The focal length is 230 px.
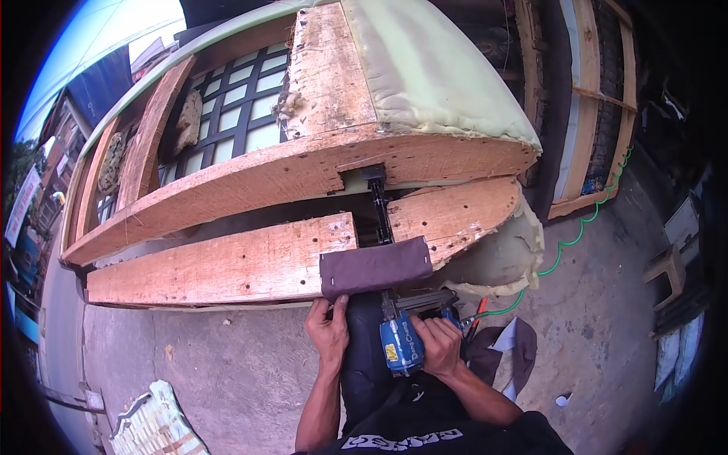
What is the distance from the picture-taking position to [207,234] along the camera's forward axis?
1.115 metres

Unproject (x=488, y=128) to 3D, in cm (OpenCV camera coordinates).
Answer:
(16.2, -13.2, 24.1)

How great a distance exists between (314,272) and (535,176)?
1130 millimetres

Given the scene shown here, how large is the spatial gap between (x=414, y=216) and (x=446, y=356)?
0.794ft

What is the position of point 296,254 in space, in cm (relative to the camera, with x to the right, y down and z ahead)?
(-10.4, 3.5, 36.6)

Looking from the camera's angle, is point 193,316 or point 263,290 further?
point 193,316

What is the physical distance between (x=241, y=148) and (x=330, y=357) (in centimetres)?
42.2

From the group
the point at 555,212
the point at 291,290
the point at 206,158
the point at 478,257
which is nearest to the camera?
the point at 291,290

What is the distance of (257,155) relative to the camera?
0.782 ft

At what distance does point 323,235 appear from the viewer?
372 mm

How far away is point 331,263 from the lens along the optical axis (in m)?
0.356

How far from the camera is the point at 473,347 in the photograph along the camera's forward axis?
65.6 centimetres

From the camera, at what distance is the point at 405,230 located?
359mm

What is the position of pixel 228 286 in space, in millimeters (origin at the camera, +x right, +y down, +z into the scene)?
(-236, 95, 357)

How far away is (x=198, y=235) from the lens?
1.123 metres

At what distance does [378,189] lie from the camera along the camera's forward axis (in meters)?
0.319

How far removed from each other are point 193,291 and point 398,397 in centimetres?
47.3

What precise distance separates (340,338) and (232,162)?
32.1cm

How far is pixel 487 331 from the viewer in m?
0.696

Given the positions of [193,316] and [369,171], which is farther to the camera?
[193,316]

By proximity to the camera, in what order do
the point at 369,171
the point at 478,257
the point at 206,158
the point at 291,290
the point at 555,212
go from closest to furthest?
the point at 369,171, the point at 291,290, the point at 206,158, the point at 478,257, the point at 555,212

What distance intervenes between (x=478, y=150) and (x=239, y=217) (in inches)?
42.27

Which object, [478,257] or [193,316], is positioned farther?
[193,316]
